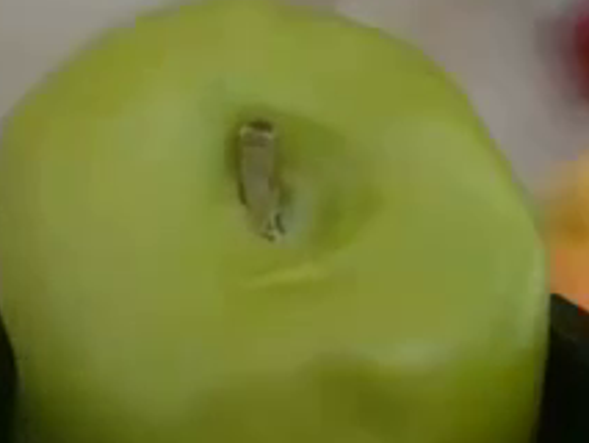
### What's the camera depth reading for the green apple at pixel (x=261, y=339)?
Approximately 8.3 cm

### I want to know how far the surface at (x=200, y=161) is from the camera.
Approximately 9.1 cm

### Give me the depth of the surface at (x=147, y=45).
Approximately 9.7 cm

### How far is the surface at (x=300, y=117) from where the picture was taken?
Approximately 9.5 cm

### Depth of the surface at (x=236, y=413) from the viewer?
Approximately 8.2 cm

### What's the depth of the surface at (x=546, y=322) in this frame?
Approximately 9.6 cm

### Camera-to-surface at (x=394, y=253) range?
Approximately 8.9 cm

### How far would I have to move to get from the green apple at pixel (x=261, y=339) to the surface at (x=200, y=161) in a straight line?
Approximately 1.9 cm

